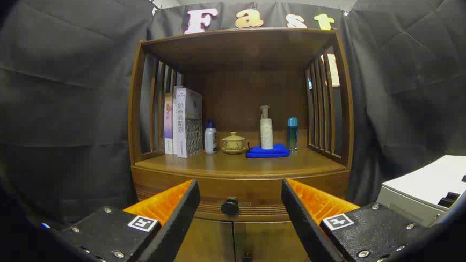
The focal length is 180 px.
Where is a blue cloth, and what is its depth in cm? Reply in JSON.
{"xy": [257, 152], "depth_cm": 52.9}
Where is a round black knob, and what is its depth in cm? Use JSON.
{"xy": [231, 206], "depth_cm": 31.1}
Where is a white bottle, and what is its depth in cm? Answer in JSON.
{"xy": [267, 123], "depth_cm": 62.0}
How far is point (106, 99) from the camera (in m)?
0.83
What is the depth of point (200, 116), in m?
0.66
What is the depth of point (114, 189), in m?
0.71
